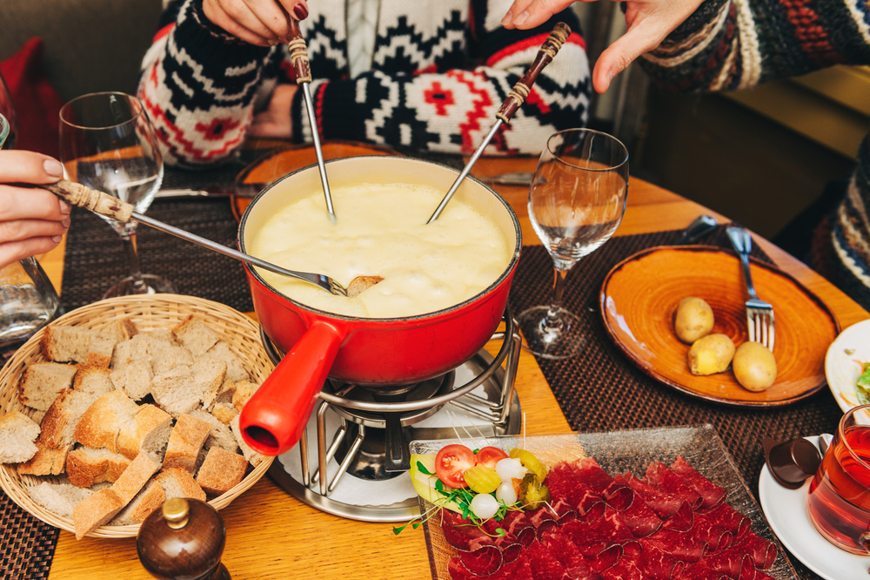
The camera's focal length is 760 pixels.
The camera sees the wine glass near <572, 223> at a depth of 66.5 cm.
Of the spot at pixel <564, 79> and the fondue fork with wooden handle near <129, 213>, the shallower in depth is the fondue fork with wooden handle near <129, 213>.
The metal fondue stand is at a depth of 58.5 cm.
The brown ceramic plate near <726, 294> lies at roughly 76.7 cm from the camera.
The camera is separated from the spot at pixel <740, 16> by 90.1 cm.
